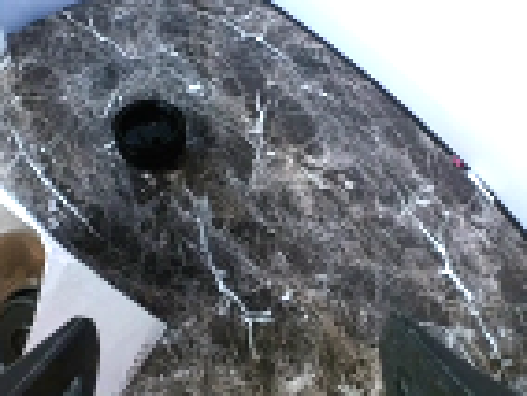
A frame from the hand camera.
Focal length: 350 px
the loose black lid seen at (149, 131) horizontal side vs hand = Left.
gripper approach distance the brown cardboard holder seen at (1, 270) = 169 mm.
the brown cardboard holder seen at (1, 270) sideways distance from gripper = 260 mm left.
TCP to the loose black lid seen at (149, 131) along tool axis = 344 mm.
